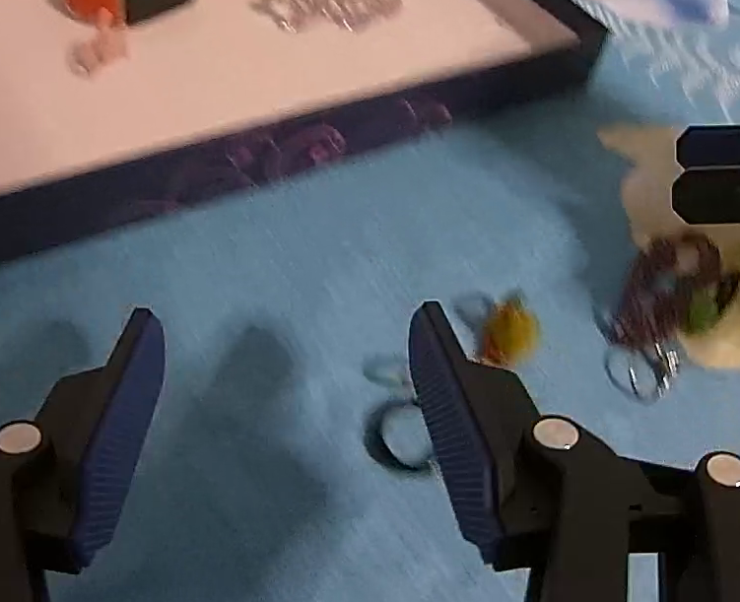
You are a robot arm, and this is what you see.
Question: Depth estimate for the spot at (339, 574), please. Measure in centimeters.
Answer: Looks like 13.7 centimeters.

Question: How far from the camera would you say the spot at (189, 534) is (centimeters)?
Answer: Around 13.5 centimeters.

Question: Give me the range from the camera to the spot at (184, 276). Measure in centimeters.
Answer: 17.5 centimeters.

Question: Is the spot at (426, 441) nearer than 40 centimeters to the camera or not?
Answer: Yes.

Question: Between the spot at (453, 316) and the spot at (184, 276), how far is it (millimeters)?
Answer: Approximately 82 millimeters.

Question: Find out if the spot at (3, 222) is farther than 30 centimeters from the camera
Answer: No.

